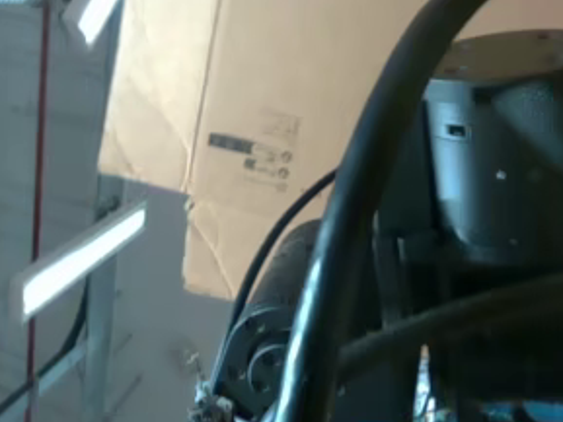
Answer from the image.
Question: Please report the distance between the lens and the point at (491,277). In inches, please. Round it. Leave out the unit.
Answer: 8

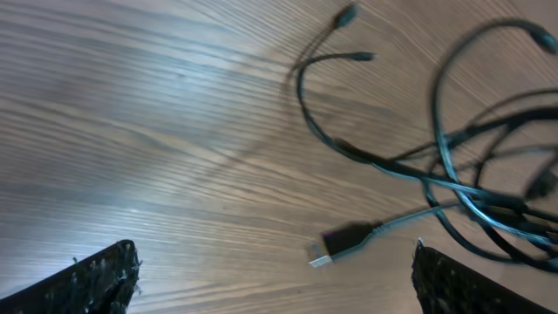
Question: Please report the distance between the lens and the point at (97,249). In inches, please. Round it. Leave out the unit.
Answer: 11

